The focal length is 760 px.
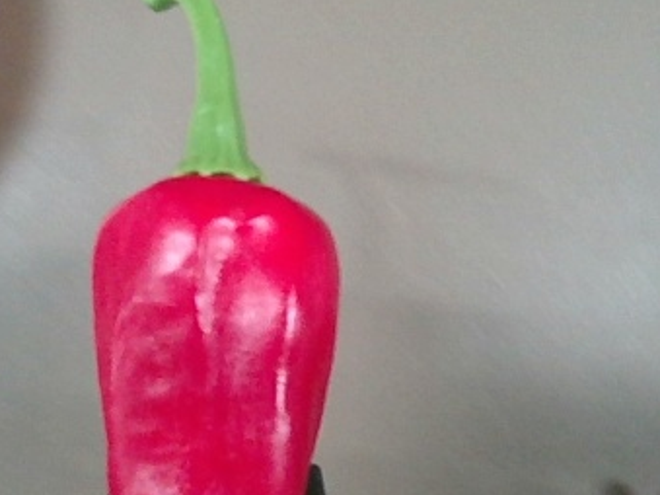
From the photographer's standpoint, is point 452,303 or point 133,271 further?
point 452,303

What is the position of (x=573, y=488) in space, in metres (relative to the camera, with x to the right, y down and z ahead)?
(0.085, 0.085, 0.271)

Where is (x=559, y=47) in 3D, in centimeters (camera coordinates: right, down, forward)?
(8.2, -7.2, 27.8)

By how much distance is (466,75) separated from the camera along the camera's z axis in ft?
0.908

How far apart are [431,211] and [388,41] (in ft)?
0.208

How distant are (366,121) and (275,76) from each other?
0.122 ft

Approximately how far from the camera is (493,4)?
278 millimetres

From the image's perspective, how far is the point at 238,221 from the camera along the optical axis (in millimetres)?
105

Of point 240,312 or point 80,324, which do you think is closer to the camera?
point 240,312

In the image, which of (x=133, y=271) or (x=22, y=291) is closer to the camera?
(x=133, y=271)

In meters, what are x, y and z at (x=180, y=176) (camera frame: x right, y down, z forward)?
(-0.023, -0.011, 0.114)

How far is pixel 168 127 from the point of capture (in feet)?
0.893

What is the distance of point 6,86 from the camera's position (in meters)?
0.270

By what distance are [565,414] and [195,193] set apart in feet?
0.676

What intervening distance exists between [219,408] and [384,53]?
7.76 inches

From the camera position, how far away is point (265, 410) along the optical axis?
0.107m

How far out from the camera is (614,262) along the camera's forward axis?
0.275 m

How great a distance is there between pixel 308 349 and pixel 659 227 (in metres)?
0.207

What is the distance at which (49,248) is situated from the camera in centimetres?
26.9

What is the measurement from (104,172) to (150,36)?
53 mm

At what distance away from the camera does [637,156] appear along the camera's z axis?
0.277m
